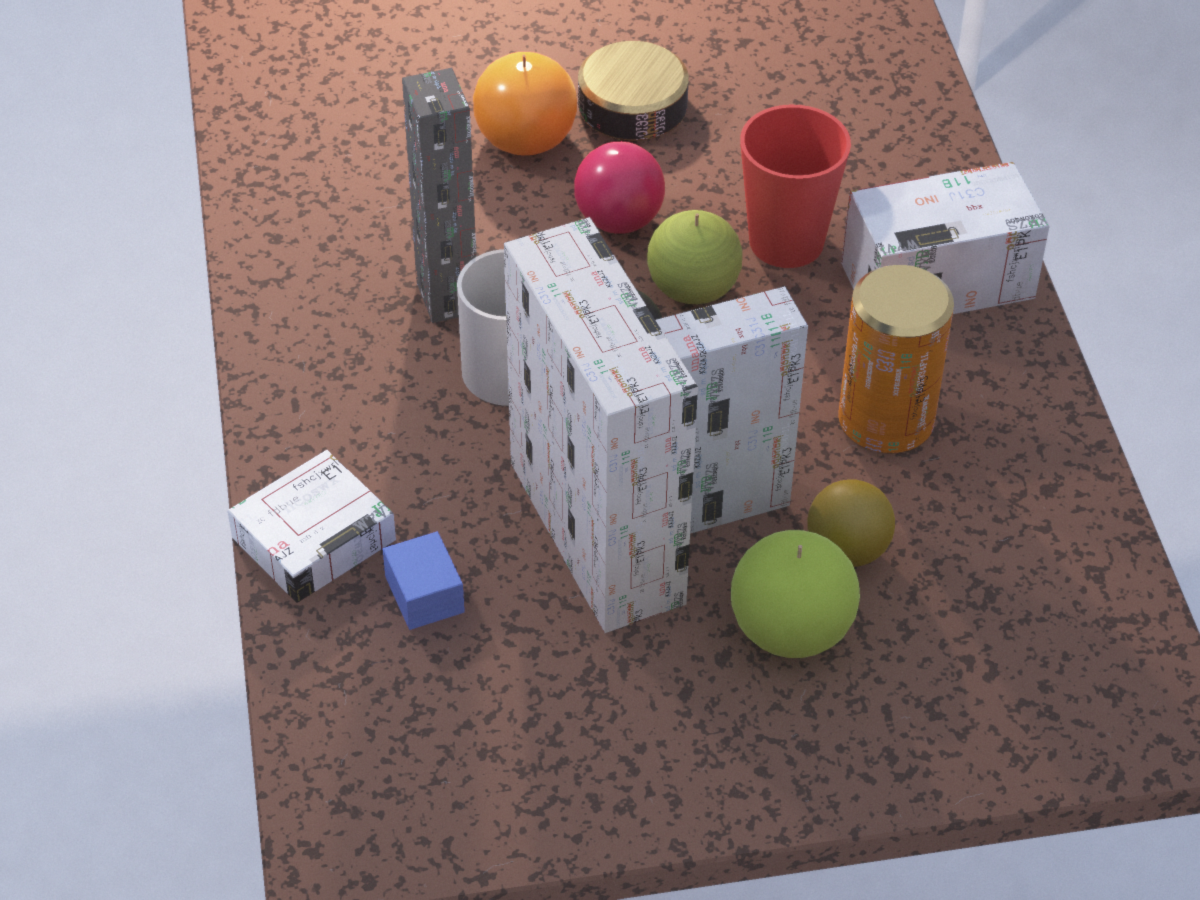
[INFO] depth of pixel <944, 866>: 2.34 m
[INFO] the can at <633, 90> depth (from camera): 1.84 m
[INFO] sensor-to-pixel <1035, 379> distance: 1.69 m
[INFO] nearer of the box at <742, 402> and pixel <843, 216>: the box at <742, 402>
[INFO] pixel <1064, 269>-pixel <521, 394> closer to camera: pixel <521, 394>
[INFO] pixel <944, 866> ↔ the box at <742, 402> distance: 0.97 m
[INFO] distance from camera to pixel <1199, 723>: 1.50 m
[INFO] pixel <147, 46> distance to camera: 3.16 m
